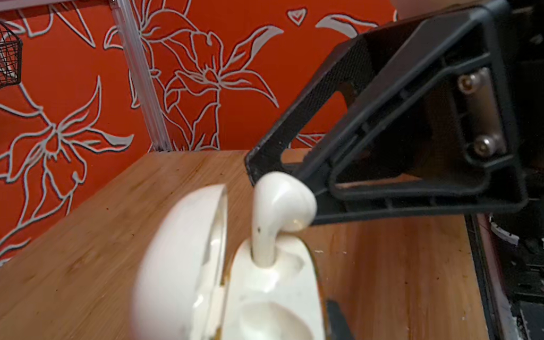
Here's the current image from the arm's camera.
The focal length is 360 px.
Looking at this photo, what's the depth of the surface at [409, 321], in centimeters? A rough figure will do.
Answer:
38 centimeters
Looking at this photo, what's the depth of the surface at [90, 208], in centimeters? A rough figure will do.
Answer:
72 centimeters
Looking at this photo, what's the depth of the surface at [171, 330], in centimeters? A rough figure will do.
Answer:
7 centimeters
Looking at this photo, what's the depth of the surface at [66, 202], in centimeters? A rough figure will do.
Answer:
75 centimeters
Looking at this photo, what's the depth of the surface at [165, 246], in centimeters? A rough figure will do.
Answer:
7 centimeters
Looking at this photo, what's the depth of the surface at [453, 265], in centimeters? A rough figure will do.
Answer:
42 centimeters
